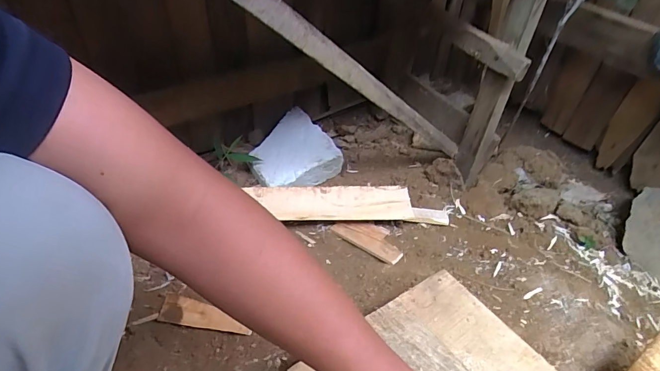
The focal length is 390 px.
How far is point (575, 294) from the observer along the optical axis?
25.34 inches

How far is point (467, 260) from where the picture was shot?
2.406ft

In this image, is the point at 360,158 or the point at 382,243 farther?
the point at 360,158

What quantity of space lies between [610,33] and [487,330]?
713mm

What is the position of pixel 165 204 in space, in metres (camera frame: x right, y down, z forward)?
(-0.103, 0.012, 0.243)

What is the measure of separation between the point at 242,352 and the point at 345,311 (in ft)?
1.232

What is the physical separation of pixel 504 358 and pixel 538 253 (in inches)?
13.79

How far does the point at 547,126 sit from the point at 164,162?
45.06 inches

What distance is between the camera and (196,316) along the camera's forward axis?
24.54 inches

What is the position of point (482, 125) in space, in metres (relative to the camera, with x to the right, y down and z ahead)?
(0.335, -0.134, 0.857)

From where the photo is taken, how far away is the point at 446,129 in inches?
41.64

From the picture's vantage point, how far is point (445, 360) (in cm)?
46.8

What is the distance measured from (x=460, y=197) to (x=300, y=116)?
44.7 centimetres

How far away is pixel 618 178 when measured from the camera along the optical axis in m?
1.003

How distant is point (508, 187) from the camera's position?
36.69 inches

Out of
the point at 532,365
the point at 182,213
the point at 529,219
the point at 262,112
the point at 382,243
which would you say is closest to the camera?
the point at 182,213

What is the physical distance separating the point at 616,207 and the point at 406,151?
1.701ft

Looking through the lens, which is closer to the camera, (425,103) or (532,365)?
(532,365)

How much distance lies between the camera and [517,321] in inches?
23.45

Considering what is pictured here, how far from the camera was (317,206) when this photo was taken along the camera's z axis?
0.778 meters

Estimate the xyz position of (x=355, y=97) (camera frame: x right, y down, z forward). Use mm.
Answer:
(72, -247, 1086)

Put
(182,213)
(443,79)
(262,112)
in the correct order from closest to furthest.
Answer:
1. (182,213)
2. (262,112)
3. (443,79)

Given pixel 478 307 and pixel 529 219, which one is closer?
pixel 478 307
